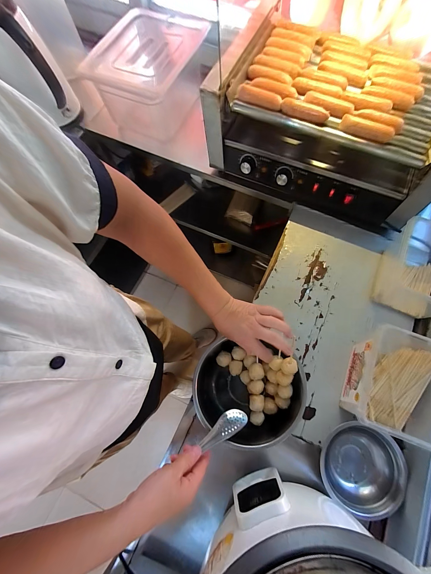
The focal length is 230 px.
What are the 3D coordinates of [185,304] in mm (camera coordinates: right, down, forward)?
(-179, 134, 1475)

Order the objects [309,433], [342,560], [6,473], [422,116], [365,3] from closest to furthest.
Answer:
[6,473], [342,560], [309,433], [422,116], [365,3]

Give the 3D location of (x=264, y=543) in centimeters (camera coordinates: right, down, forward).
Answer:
(5.7, 29.8, 22.2)

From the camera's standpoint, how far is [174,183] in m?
1.297

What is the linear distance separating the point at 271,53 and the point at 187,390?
131.1cm

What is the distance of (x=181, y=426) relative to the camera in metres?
0.476

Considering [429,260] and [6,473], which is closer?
[6,473]

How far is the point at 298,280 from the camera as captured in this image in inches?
23.35

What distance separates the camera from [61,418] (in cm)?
21.4

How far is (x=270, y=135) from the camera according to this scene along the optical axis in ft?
2.134

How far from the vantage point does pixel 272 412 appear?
1.471 ft

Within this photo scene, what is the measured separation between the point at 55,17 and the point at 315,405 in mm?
1576

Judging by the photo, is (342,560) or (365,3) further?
(365,3)

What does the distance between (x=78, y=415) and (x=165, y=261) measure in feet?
0.793

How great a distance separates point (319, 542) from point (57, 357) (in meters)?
0.343

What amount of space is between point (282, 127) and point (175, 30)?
520 millimetres

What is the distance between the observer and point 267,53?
61.9 centimetres

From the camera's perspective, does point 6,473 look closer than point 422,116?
Yes

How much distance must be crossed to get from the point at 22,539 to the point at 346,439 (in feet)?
1.808

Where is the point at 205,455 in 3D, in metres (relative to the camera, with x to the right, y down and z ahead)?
(-0.016, 0.291, 0.352)

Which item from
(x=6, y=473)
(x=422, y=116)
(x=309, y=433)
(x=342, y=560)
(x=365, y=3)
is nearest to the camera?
(x=6, y=473)

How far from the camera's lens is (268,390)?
1.552ft

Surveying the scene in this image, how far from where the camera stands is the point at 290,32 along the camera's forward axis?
0.651 metres
